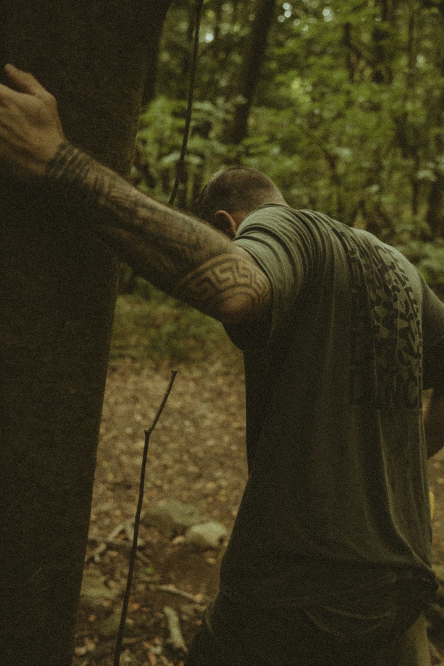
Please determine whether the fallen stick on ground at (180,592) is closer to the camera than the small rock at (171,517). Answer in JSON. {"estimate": true}
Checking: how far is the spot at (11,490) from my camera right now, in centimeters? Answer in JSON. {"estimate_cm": 150.4}
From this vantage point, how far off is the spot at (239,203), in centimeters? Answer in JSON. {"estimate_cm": 190.1}
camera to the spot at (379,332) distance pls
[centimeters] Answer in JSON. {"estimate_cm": 168.1}
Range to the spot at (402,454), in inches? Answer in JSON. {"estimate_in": 68.6}
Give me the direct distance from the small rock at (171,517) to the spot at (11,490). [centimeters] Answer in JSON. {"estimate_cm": 195.4}
